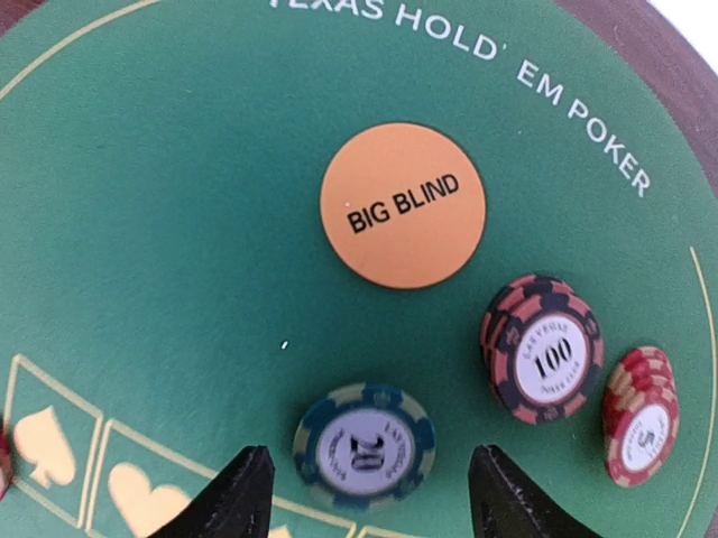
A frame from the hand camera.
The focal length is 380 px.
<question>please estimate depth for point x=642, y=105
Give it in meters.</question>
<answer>0.126 meters.</answer>
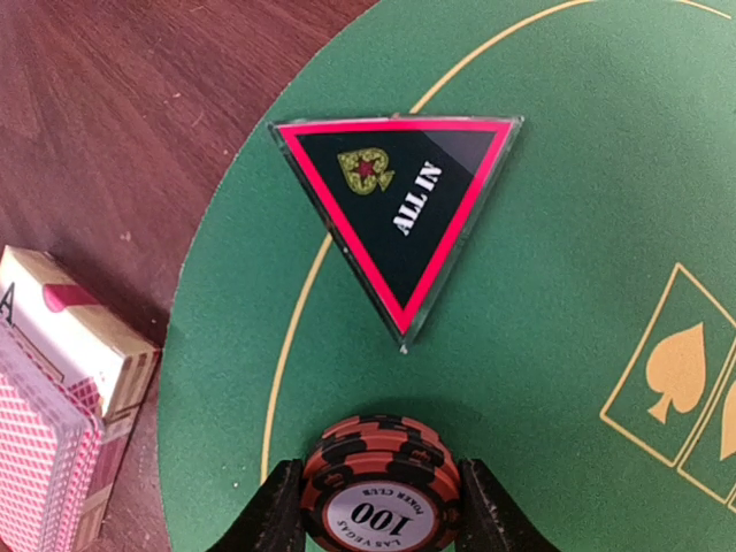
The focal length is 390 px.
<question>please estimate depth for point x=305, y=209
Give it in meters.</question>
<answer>0.103 meters.</answer>
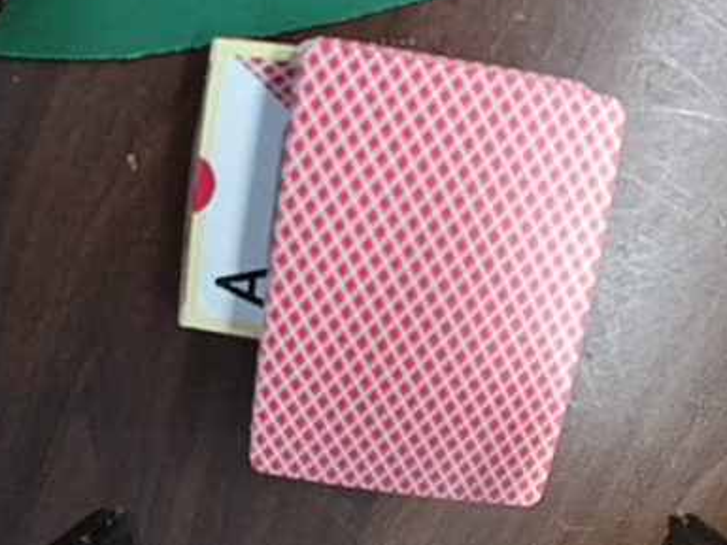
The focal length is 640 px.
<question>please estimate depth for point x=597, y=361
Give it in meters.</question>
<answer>0.162 meters.</answer>
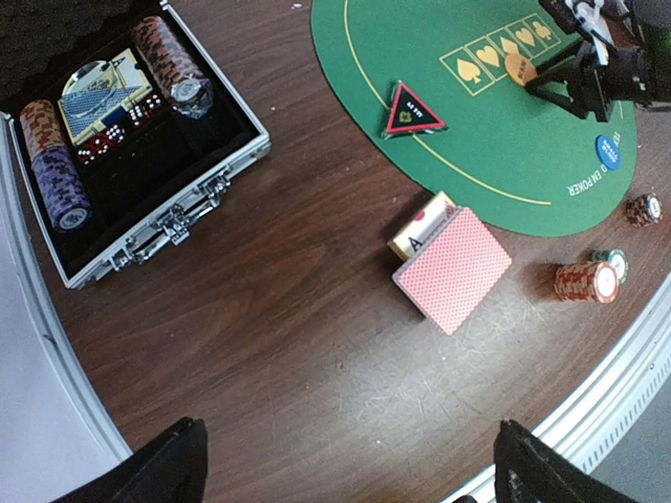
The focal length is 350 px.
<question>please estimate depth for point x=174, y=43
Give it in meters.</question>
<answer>0.251 meters.</answer>
